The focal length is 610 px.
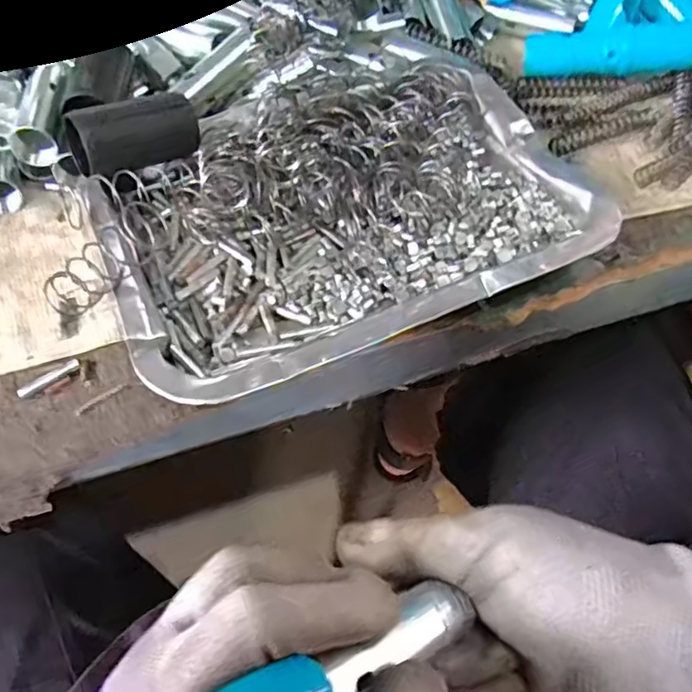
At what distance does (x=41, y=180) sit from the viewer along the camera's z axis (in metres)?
0.367

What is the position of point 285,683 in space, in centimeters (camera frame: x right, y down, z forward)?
(-1.5, 8.7, 15.9)

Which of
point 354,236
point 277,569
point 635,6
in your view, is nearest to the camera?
point 277,569

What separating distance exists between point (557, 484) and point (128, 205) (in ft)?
1.038

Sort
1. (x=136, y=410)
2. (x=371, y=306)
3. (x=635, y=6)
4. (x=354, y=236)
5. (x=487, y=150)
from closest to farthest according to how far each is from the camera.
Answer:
1. (x=136, y=410)
2. (x=371, y=306)
3. (x=354, y=236)
4. (x=487, y=150)
5. (x=635, y=6)

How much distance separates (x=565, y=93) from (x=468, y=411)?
27.4 cm

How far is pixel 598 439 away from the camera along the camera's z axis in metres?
0.403

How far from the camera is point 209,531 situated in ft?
2.704

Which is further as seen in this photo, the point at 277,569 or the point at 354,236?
the point at 354,236

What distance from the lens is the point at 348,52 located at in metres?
0.420

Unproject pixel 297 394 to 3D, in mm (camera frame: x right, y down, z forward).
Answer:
(-27, 27, 340)

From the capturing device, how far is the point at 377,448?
0.870 meters

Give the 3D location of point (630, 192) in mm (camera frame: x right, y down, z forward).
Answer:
(174, -94, 377)

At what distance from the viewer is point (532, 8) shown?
1.494ft

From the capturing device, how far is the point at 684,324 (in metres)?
0.815

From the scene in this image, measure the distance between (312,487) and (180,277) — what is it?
60.2cm

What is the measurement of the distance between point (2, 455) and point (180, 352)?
88 mm

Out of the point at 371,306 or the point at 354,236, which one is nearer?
the point at 371,306

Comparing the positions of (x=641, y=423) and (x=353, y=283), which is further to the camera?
(x=641, y=423)

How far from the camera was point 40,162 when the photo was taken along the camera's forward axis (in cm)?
34.5

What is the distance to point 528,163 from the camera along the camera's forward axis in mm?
356

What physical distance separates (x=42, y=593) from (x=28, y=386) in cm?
13.2

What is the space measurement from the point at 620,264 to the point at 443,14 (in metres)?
0.231
